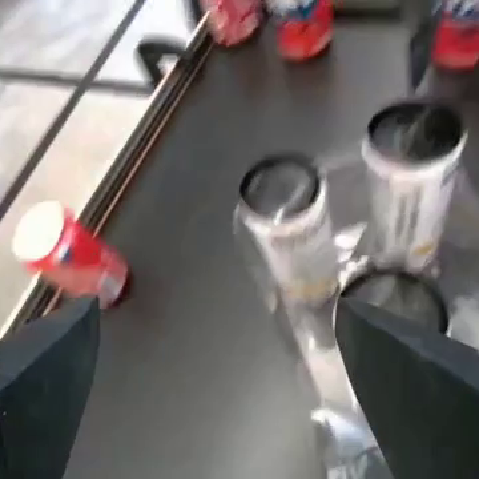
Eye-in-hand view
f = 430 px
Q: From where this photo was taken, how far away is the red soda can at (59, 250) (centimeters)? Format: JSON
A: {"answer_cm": 38.5}
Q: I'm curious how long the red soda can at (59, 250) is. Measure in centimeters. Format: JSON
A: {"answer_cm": 13.2}
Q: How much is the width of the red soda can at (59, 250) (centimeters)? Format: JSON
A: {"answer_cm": 5.9}
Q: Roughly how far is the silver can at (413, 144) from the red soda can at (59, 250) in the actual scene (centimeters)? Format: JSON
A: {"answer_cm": 28.7}
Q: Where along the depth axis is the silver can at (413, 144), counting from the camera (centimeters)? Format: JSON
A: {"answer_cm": 26.1}
